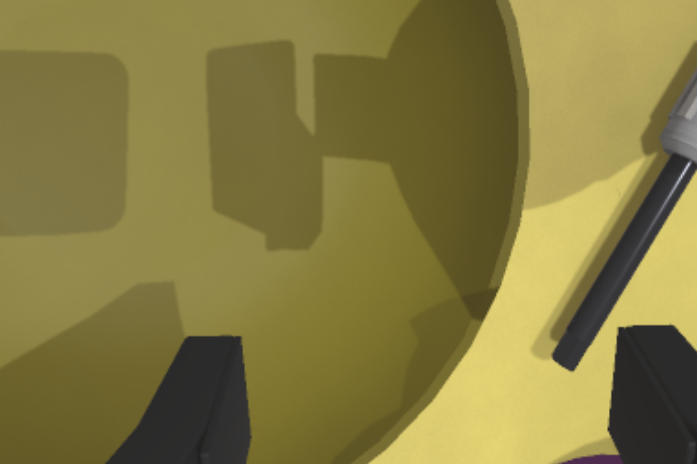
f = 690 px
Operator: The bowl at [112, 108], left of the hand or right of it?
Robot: left
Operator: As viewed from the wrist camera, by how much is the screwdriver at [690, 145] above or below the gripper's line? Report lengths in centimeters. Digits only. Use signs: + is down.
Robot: -2.0
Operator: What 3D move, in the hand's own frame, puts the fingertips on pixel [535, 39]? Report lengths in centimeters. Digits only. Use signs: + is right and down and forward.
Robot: +3.9, -4.9, +9.4
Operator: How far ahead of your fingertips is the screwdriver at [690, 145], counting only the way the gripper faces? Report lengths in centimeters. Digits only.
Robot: 8.2
